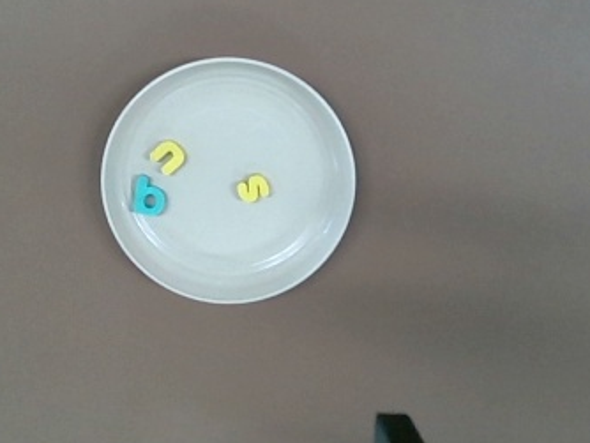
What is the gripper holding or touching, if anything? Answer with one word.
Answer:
Nothing
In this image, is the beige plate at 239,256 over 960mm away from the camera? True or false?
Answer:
false
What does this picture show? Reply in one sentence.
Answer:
A round, pale plate with two yellow letters and one blue letter on it sits on a plain brownish surface.
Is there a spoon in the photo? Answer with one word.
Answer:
No
